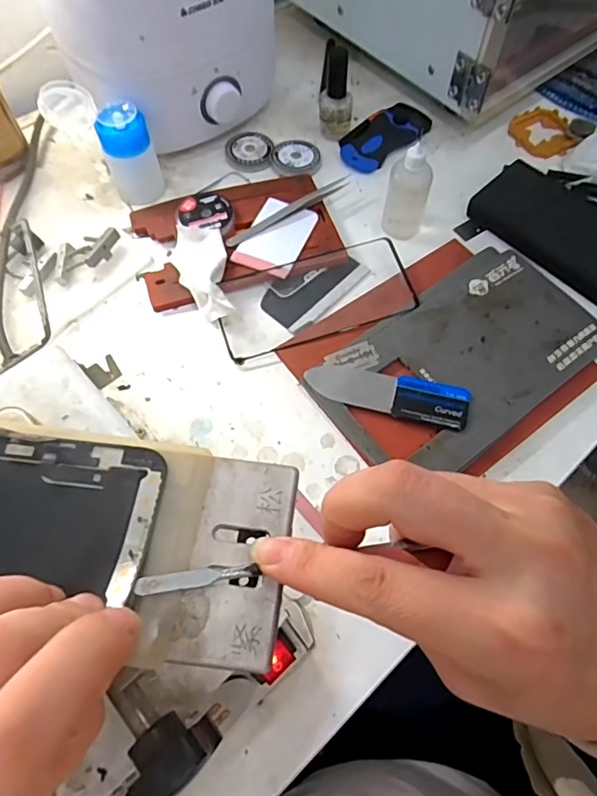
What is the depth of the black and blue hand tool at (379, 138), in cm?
51.4
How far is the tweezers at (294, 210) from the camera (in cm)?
45.3
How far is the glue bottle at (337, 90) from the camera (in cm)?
49.0
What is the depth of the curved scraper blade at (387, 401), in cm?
38.2
